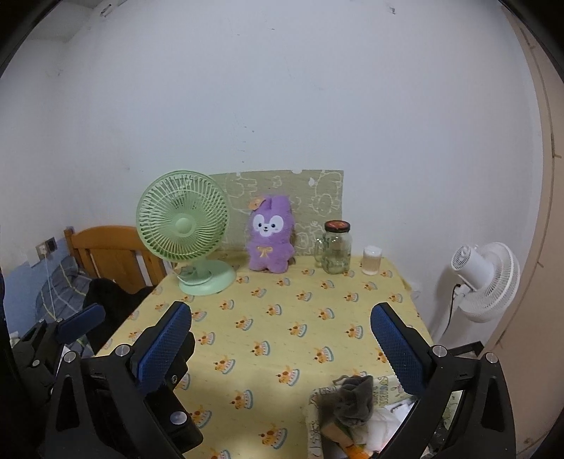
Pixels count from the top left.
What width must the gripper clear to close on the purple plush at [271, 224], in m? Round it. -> Close to 0.12 m.
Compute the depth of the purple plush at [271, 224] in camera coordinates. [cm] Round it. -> 61 cm.
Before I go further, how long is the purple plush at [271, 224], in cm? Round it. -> I'd guess 22 cm.
